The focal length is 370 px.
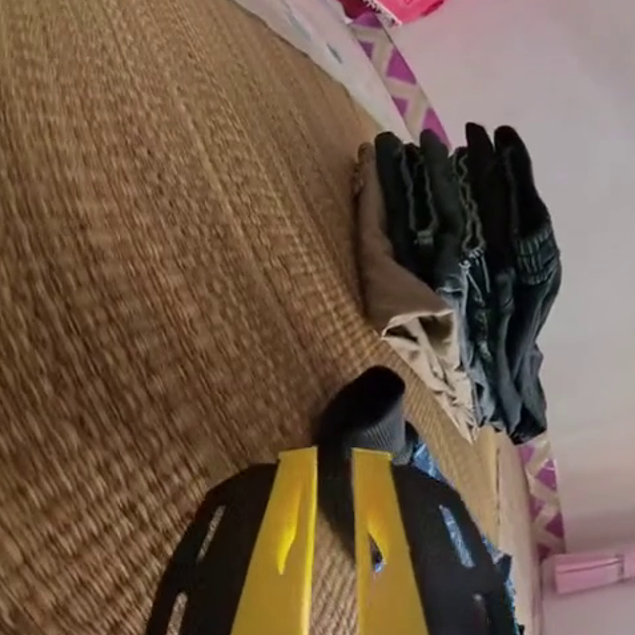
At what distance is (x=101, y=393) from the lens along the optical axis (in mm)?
121

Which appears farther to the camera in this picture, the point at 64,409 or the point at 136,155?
the point at 136,155

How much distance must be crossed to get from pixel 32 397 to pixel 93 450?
0.089 ft

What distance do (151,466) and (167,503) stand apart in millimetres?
15

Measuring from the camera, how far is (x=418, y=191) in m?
0.403

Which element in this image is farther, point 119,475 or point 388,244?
point 388,244

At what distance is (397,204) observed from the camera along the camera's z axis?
15.90 inches

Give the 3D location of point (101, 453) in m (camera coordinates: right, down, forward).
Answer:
(-0.074, 0.040, 0.110)

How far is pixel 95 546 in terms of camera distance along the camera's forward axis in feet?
0.301

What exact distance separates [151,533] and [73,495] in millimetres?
32

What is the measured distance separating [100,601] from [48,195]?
0.496 feet

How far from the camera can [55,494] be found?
91mm

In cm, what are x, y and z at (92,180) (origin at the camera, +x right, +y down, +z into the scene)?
(-9.9, -6.9, 15.6)

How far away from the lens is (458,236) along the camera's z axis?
361 millimetres

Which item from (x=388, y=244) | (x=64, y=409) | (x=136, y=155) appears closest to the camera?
(x=64, y=409)

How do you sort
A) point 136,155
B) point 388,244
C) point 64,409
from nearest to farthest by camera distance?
1. point 64,409
2. point 136,155
3. point 388,244

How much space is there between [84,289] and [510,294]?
13.39 inches

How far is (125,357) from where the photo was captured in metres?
0.136

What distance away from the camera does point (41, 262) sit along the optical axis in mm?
121

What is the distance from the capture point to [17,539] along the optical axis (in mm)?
74

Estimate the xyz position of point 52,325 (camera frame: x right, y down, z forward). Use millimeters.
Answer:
(-91, -4, 116)

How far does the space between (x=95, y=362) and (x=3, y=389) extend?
3.6 centimetres
